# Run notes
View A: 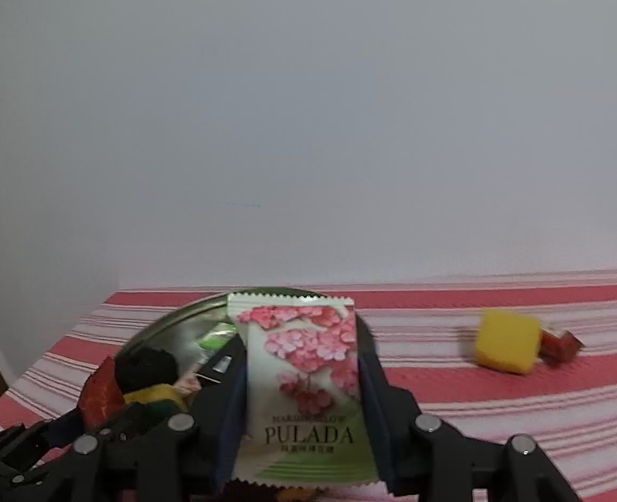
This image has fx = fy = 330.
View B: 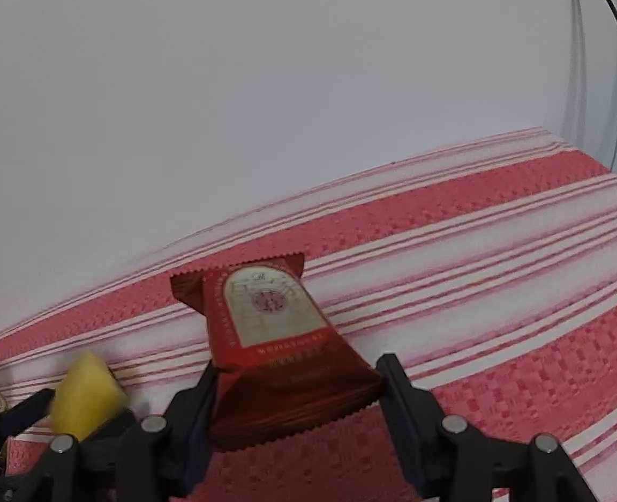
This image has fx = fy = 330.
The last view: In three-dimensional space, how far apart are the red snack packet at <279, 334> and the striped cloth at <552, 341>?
About 0.137 m.
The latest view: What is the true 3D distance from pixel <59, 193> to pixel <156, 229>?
About 0.121 m.
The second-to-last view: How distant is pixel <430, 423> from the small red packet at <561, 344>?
About 0.297 m.
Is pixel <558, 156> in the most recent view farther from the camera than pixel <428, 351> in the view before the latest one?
No.
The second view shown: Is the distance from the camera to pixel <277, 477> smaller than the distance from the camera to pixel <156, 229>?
Yes.
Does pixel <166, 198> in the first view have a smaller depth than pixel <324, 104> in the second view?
No.
